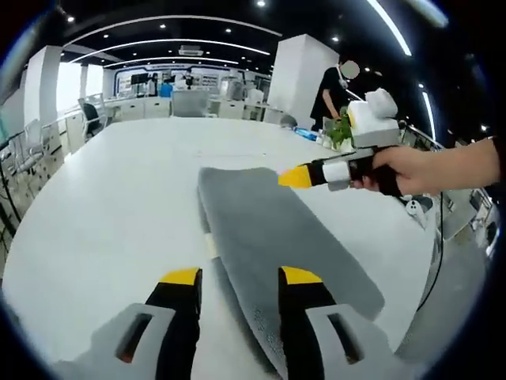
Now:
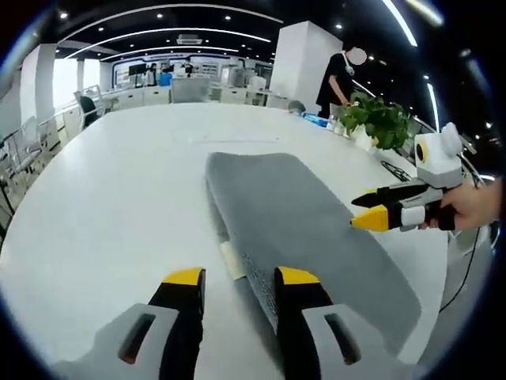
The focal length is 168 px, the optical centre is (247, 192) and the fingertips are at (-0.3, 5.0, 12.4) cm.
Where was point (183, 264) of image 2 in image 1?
[177, 264]
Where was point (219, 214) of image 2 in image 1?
[207, 223]
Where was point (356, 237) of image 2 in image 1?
[324, 241]
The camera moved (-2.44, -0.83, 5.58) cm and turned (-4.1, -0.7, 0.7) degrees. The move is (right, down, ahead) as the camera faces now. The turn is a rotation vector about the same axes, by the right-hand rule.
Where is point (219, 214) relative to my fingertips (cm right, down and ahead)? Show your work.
In image 1: (207, 223)
Lens distortion: small
With the camera's turn undone = (207, 223) rotated by (4.1, 0.7, -0.7) degrees = (210, 211)
Disparity in x = 210 - 219 = -9 px, too small to triangulate
Estimated depth ≈ 19.5 cm
Right of the camera = (x - centre x) * depth / focal length = (219 - 247) * 19.5 / 168 = -3.2 cm
Down from the camera = (y - centre y) * depth / focal length = (214 - 192) * 19.5 / 168 = 2.6 cm
From the fingertips = (right, down, depth) - fingertips = (-3.2, 2.6, 19.5) - (-0.3, 5.0, 12.4) = (-2.9, -2.4, 7.1) cm
Would the fingertips close on that exact spot? no
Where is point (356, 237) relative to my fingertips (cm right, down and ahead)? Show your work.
In image 1: (324, 241)
Lens distortion: too large to triangulate
Estimated depth ≈ 16.3 cm
Right of the camera ≈ 12.9 cm
Down from the camera ≈ 5.3 cm
From the fingertips = (right, down, depth) - fingertips = (12.9, 5.3, 16.3) - (-0.3, 5.0, 12.4) = (13.2, 0.3, 3.9) cm
Would the fingertips close on that exact spot? no
